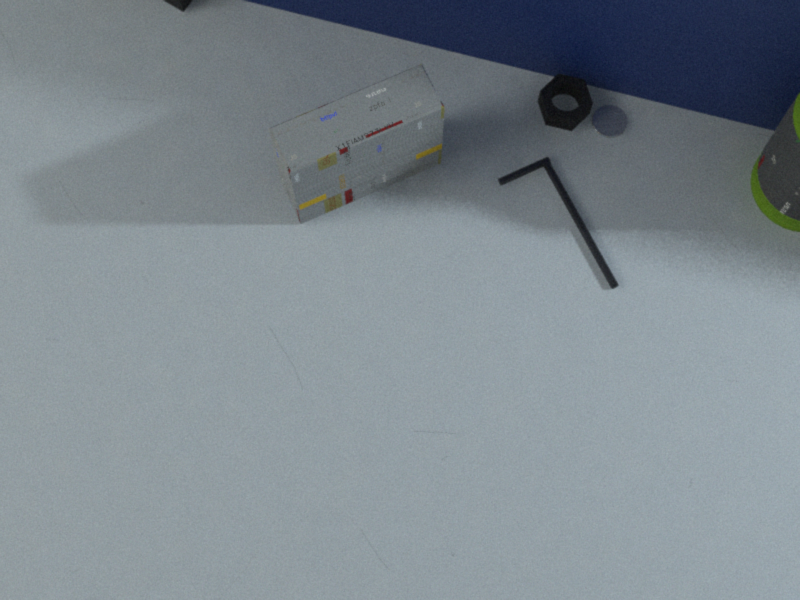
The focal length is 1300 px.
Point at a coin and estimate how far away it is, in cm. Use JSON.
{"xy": [609, 121], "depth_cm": 71.6}
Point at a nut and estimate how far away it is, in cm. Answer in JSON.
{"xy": [566, 88], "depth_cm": 71.7}
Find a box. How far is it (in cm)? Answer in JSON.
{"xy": [359, 143], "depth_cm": 63.8}
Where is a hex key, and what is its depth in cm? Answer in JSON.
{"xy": [570, 209], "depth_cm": 69.9}
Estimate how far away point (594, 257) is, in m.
0.692
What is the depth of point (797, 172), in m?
0.644
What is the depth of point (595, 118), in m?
0.717
